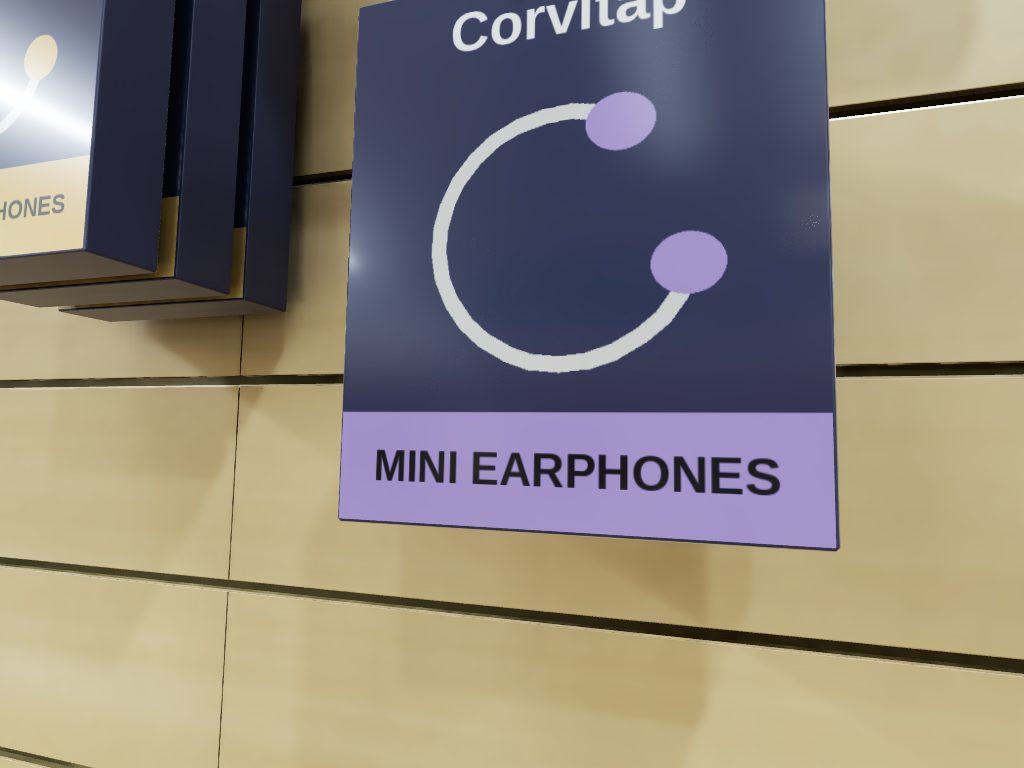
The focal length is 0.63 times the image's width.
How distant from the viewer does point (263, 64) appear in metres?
0.454

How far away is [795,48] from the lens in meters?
0.228

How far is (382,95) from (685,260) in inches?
5.86

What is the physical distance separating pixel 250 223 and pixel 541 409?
0.967 ft

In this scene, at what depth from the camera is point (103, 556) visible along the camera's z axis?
0.532m

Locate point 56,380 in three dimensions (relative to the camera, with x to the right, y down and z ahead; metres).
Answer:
(-0.402, -0.003, 0.576)

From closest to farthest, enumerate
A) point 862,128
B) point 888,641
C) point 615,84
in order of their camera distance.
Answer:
point 615,84
point 888,641
point 862,128

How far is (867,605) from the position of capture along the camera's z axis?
0.360 metres

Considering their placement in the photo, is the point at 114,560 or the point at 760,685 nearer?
the point at 760,685

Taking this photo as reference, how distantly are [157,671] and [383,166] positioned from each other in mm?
447

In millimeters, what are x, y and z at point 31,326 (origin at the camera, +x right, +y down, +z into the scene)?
(-428, -51, 582)

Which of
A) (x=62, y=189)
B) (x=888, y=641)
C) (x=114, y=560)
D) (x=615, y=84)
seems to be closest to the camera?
(x=615, y=84)

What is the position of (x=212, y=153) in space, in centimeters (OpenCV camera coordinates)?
(-18.7, -14.4, 40.7)

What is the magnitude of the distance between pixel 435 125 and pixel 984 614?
369mm

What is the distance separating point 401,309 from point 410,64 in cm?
10.5

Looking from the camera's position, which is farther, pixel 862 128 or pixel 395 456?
pixel 862 128

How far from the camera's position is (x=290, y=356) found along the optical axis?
0.493m

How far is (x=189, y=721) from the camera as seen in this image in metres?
0.491

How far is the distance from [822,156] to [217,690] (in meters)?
0.519

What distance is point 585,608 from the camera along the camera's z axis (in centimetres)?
40.8

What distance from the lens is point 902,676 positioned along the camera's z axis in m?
0.352

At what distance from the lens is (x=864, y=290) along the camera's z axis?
0.375 m

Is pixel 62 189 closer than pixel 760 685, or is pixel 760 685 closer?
pixel 62 189
